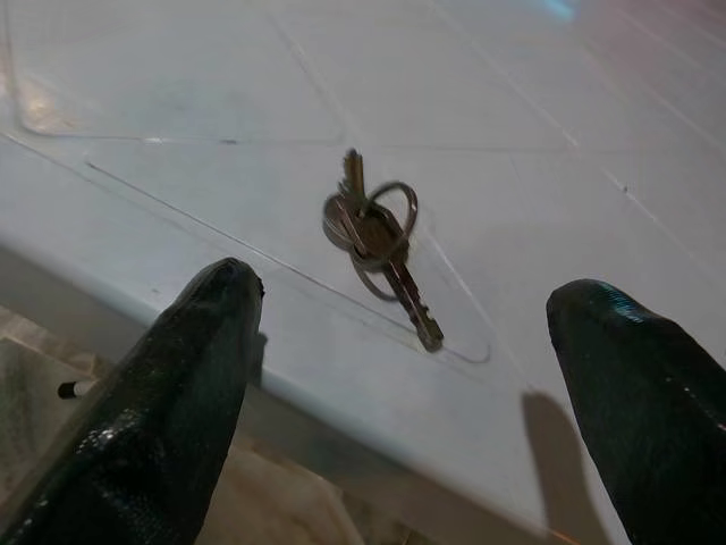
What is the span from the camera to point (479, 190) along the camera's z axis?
0.17 meters

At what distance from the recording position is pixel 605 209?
0.19 meters

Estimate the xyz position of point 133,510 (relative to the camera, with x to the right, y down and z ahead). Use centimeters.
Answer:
(-2.9, 3.0, 5.7)

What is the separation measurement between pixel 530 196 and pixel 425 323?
8.2 centimetres

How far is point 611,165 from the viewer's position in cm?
21.3

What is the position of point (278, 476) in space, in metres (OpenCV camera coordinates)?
(-0.142, 0.351, 0.783)

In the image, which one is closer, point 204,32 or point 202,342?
point 202,342

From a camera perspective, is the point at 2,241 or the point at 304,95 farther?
the point at 304,95

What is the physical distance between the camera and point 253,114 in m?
0.17

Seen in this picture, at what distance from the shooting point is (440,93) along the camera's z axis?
21.1 cm

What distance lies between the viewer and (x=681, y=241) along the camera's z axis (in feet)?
0.62

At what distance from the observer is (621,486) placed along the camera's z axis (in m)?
0.08

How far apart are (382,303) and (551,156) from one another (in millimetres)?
123

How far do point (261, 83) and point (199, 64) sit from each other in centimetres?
2.5

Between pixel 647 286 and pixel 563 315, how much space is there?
0.10 metres

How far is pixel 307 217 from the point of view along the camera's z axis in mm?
142

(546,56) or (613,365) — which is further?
(546,56)

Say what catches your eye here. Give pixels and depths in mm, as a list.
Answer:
- keys (374, 233): 141 mm
